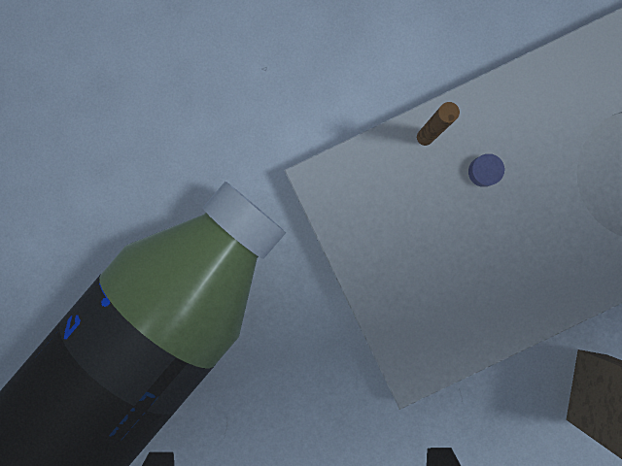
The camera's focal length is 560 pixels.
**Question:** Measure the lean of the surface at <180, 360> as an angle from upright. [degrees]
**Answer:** 50

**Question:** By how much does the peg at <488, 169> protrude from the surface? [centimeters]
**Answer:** 0.6

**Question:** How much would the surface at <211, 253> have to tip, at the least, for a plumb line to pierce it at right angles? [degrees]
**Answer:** 28

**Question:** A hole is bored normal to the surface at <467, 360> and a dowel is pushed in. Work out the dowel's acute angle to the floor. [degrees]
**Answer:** 90

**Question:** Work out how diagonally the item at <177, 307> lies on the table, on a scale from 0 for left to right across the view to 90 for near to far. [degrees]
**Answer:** 49

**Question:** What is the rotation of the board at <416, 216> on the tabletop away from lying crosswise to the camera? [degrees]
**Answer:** 26

